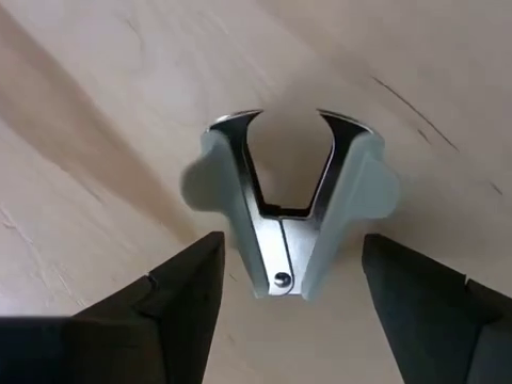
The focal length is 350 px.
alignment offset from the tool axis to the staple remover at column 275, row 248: 7 mm to the left, 6 mm up
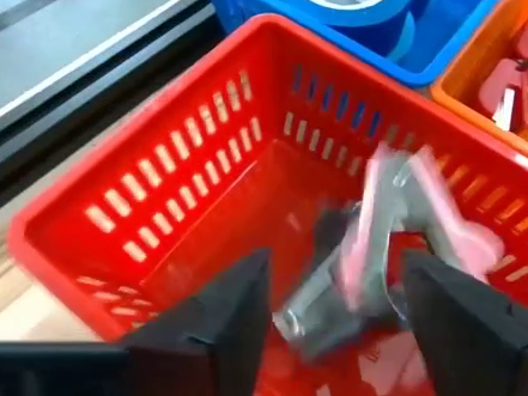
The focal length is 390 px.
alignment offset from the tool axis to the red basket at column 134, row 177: 64 mm to the left, 22 mm up
